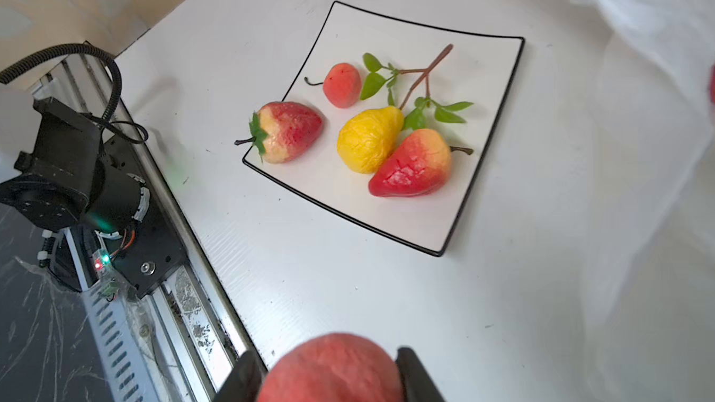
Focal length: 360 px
With the small orange-pink round fruit at [341, 84] as the reference, is the plate at [412, 219] down or up on screen?
=> Down
With the green-capped strawberry at [288, 132] as reference, answer right or left: where is the plate at [412, 219] in the image?
=> Right
From the viewpoint of the camera, is the red pointed fruit at [412, 163] to the right or left of the green-capped strawberry at [288, 132]?
=> Right
If the robot picked up the small orange-pink round fruit at [341, 84], which way would it have to carry it in the image to reach the red pointed fruit at [412, 163], down or up?
=> Down
With the yellow pear as the fixed target, is the plate at [412, 219] moved down or up in the image?
=> Up
Camera directions only: what left/right, up/down and forward/back move takes the yellow pear at [366, 140] to the green-capped strawberry at [288, 132]? No need to be exact.
=> Left 70 mm; up 9 mm; forward 26 mm
Is the small orange-pink round fruit at [341, 84] more than 81 mm in width? True or false?
=> False
